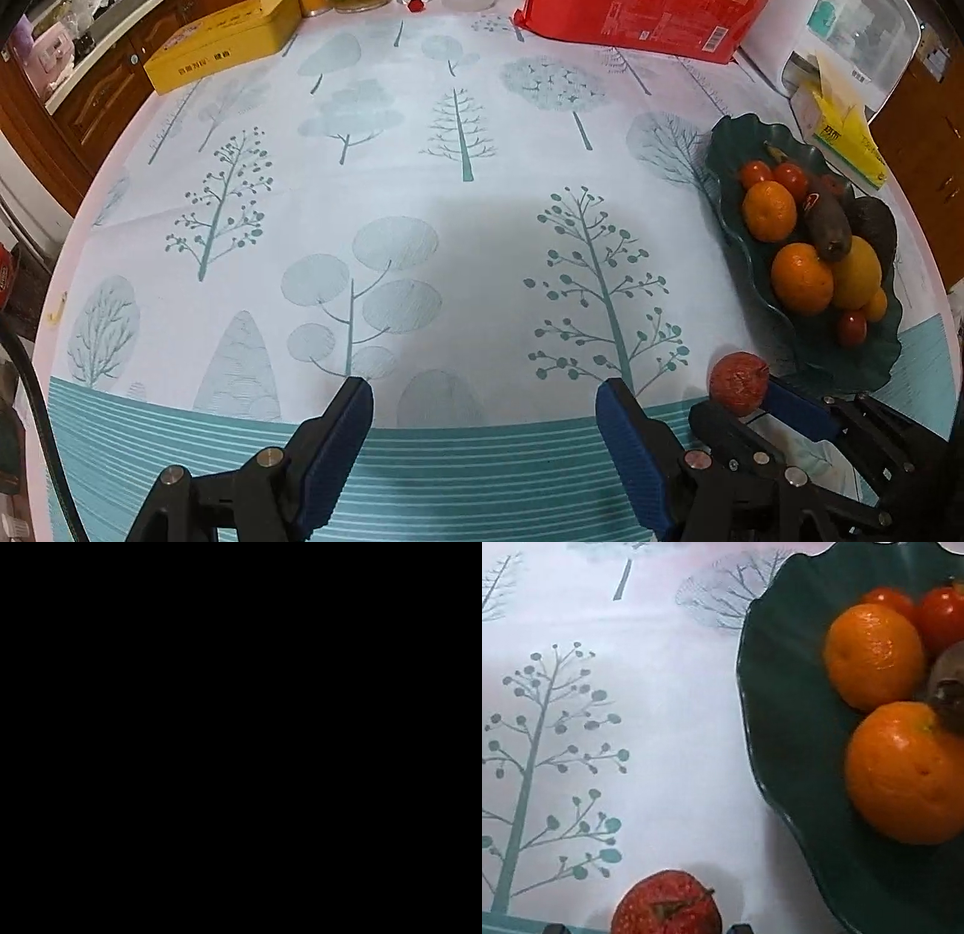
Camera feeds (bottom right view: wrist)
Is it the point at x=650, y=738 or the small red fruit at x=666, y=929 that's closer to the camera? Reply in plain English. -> Of the point at x=650, y=738 and the small red fruit at x=666, y=929, nearest the camera position is the small red fruit at x=666, y=929.
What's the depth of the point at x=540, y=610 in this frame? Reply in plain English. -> In this image, the depth of the point at x=540, y=610 is roughly 21.7 cm.
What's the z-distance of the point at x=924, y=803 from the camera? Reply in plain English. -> Relative to the camera, the point at x=924, y=803 sits at a depth of 11.3 cm.
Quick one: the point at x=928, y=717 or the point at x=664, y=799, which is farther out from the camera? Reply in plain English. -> Between the point at x=664, y=799 and the point at x=928, y=717, the object deeper in the scene is the point at x=664, y=799.
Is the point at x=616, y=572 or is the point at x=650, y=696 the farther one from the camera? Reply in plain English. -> Looking at the point at x=616, y=572 and the point at x=650, y=696, the one further back is the point at x=616, y=572.
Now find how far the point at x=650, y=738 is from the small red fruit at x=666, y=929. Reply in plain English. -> The 3D distance between the small red fruit at x=666, y=929 and the point at x=650, y=738 comes to 8.2 cm.
